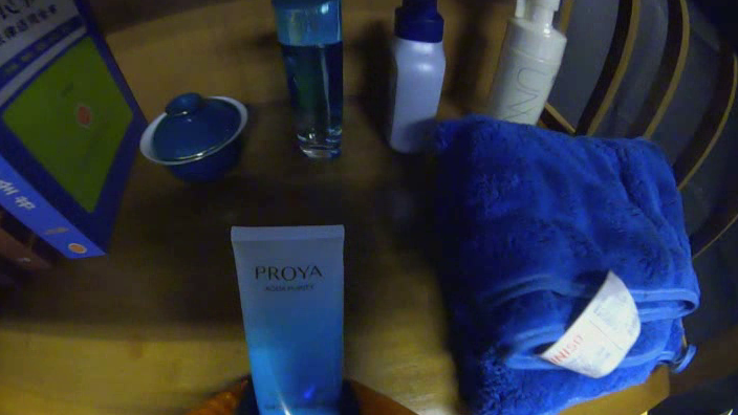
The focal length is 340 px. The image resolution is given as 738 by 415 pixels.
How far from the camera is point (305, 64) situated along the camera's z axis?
199 millimetres

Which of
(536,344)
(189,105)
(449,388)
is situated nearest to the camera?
(536,344)

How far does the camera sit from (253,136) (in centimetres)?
29.5

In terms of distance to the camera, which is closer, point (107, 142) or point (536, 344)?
point (536, 344)

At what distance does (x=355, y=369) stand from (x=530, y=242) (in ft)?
0.386

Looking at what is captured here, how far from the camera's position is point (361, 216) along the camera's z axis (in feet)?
0.790

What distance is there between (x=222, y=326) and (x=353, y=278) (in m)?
0.087

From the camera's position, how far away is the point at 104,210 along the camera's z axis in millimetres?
205

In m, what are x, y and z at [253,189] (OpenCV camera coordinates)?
(-0.088, -0.017, 0.252)

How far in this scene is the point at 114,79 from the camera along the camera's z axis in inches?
9.07

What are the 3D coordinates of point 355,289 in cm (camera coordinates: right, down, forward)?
(-0.7, 5.7, 20.2)

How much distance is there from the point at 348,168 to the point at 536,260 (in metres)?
0.176

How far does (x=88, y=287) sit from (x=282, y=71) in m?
0.273

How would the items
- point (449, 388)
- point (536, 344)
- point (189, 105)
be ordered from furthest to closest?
point (189, 105)
point (449, 388)
point (536, 344)

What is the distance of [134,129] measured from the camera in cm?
27.2

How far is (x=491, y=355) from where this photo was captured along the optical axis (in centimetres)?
12.8

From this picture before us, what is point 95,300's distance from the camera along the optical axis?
6.90 inches

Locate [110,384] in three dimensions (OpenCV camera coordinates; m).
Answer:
(-0.154, 0.123, 0.138)

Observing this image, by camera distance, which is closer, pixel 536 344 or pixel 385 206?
pixel 536 344

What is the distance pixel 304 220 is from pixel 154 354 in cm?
14.4

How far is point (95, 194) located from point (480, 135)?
261 mm

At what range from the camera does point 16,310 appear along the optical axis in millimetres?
153

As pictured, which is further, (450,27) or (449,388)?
(450,27)
